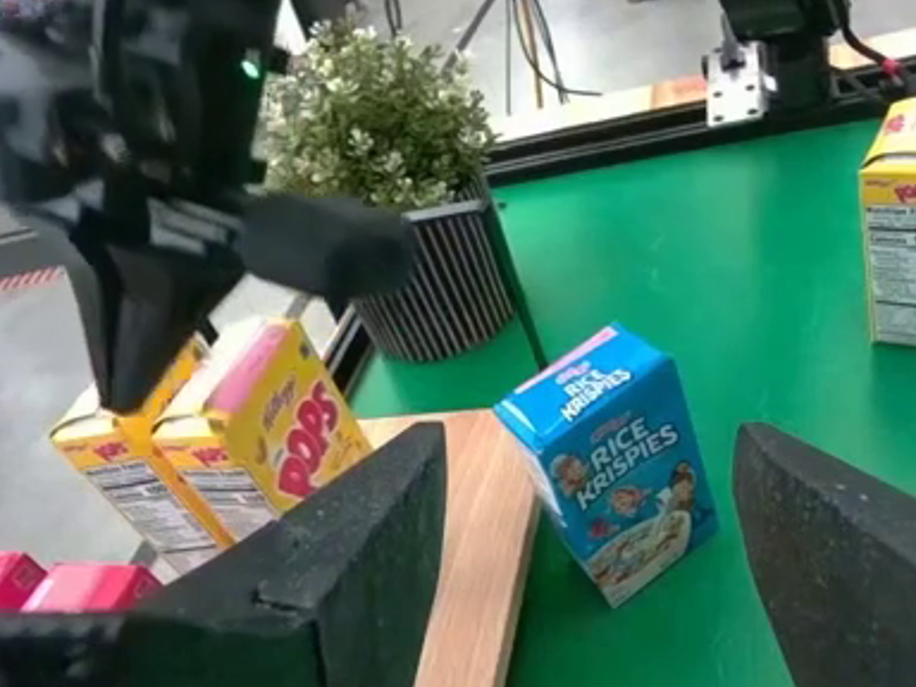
1. Edge to edge, how wide is the blue cereal box at (597, 418) in centimetres? Roughly is fine.
8 cm.
2. Compare the yellow box at (258, 432) with the potted plant at (375, 118): which one is closer to the camera?
The yellow box.
3. Measure the potted plant at (375, 118) to the yellow box at (258, 432), straight line. (Unit: centimetres) Roughly is fine.
24 cm.
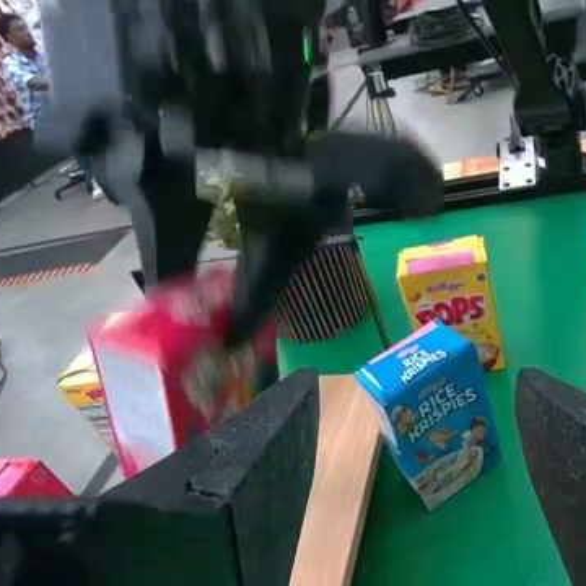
4. Compare the yellow box at (443, 267) with the blue cereal box at (422, 381): which one is closer to the camera?
The blue cereal box.
5. Measure the yellow box at (443, 267) to the pink-red box at (179, 384), straight line. (Unit: centimetres) Roughly is fine.
26 cm.
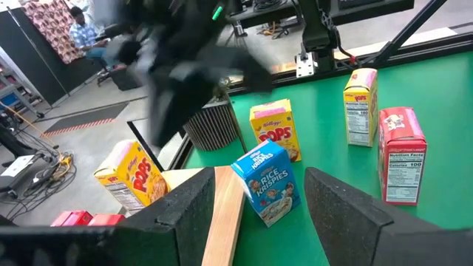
6. Compare the yellow box at (360, 91) with the blue cereal box at (263, 169): which one is closer to the camera?
The blue cereal box.
7. Measure the yellow box at (360, 91) to the blue cereal box at (263, 169), straight line. (Unit: centimetres) Roughly is fine.
21 cm.
